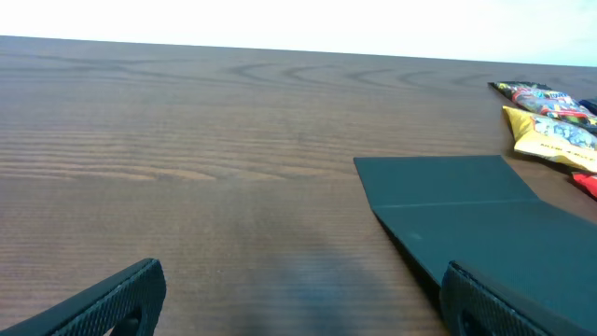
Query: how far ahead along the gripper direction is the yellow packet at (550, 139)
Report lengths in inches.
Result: 10.9 inches
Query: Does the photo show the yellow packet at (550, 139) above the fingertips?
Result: yes
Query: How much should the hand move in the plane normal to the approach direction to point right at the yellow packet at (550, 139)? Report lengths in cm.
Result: 30.7 centimetres right; 5.8 centimetres down
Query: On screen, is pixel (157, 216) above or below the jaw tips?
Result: above
